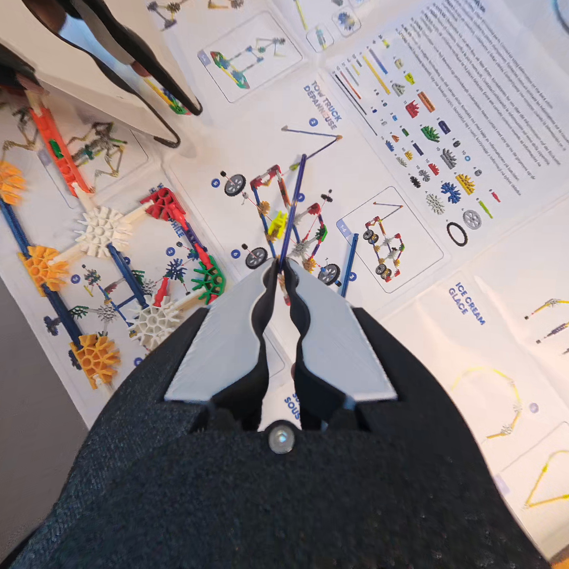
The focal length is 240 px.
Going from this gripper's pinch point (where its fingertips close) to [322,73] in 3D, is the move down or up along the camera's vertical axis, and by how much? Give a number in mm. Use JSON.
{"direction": "up", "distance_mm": 150}

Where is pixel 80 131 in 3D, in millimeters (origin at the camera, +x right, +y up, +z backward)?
(-157, 118, -184)

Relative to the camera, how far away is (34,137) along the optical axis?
184 millimetres

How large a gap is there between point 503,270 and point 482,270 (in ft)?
0.047

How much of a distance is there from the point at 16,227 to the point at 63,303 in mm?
66

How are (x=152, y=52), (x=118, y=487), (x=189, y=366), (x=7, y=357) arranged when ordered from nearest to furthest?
1. (x=118, y=487)
2. (x=189, y=366)
3. (x=152, y=52)
4. (x=7, y=357)

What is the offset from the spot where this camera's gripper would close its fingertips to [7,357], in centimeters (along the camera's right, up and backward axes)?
(-20.0, -6.7, -2.0)

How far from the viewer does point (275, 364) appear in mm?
172

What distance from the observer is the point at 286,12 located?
0.189m

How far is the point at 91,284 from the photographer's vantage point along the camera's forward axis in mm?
177

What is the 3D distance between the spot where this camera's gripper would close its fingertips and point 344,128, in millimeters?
119

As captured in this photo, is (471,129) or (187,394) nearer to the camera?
(187,394)

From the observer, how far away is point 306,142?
0.601 feet

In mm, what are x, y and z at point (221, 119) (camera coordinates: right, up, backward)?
(-49, 128, -185)

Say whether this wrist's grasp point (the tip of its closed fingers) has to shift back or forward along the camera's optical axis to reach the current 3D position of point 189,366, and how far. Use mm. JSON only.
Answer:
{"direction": "back", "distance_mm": 81}

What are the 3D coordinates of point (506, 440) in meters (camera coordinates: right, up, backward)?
(0.152, -0.107, -0.164)

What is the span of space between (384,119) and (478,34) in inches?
3.93

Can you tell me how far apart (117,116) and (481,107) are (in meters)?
0.253

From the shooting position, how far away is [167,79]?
0.141 metres

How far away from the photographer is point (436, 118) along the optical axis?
0.602 ft

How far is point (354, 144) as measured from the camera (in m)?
0.183

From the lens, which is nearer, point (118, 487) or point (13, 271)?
point (118, 487)

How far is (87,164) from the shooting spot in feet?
0.600

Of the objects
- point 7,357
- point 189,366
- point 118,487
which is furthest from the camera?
point 7,357

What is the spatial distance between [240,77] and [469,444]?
0.820 ft

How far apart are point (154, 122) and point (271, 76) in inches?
4.09
